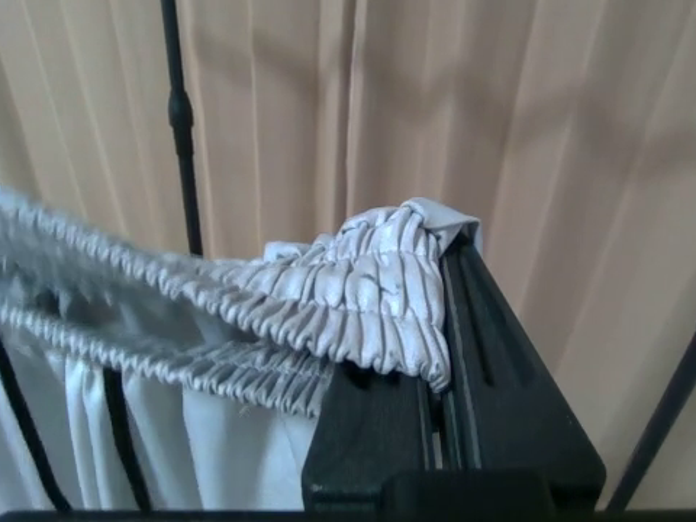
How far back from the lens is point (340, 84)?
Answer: 79.2cm
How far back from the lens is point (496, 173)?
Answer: 72.0cm
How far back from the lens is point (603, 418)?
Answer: 85.1cm
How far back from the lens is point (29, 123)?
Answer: 122.4cm
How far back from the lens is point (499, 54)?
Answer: 63.2cm
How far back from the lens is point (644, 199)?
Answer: 63.3cm
